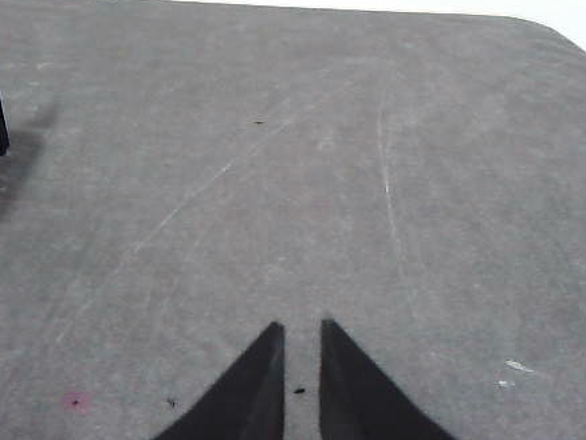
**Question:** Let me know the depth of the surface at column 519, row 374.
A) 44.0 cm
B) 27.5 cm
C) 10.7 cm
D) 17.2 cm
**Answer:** B

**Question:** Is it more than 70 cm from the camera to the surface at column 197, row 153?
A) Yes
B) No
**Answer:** B

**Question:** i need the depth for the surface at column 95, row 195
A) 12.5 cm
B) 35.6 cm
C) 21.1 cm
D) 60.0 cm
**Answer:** B

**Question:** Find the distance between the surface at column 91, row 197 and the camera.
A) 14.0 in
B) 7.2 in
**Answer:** A

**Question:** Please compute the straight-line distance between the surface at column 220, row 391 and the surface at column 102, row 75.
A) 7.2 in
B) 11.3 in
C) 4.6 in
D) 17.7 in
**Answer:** D

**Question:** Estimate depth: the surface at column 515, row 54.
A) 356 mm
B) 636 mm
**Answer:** B

